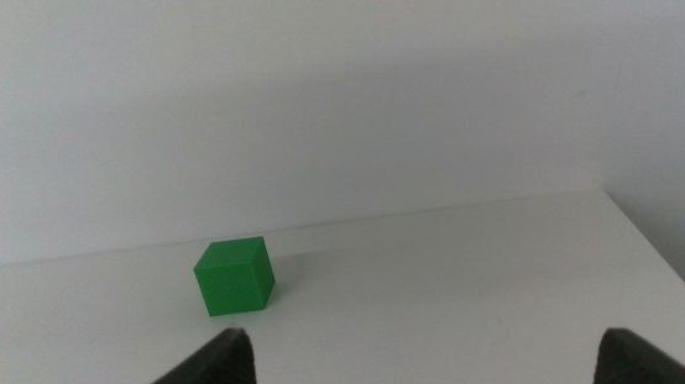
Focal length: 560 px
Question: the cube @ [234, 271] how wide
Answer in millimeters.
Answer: I'd say 68 millimeters.

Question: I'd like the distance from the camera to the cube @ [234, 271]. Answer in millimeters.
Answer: Looks like 487 millimeters.

